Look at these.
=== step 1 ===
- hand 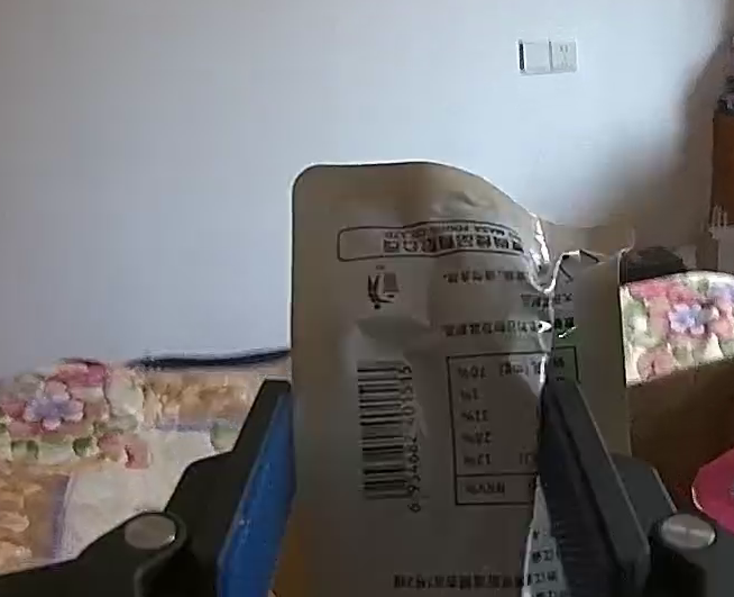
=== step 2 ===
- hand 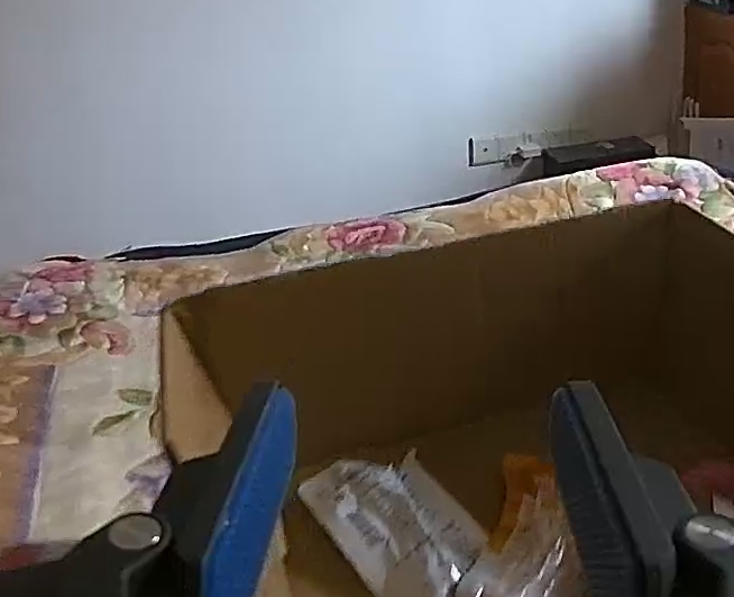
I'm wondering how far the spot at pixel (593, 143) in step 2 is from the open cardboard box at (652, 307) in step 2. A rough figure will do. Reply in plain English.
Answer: Straight line: 1786 mm.
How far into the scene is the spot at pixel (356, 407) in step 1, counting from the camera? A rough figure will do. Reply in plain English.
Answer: Its depth is about 111 mm.
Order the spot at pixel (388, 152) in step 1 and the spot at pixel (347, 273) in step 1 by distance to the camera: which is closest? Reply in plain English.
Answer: It looks like the spot at pixel (347, 273) in step 1 is nearer.
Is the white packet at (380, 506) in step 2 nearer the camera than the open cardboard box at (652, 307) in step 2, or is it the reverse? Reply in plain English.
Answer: The white packet is closer to the camera.
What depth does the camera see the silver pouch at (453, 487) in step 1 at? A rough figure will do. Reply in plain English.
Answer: It's about 108 mm away.
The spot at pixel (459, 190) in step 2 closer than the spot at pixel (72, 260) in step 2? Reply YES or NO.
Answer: NO.
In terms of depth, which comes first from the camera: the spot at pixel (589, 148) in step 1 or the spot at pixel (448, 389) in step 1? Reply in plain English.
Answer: The spot at pixel (448, 389) in step 1 is closer.
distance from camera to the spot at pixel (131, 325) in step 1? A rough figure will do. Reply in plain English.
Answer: About 1902 mm.
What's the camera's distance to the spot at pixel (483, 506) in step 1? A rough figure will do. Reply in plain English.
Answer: I'd estimate 107 mm.
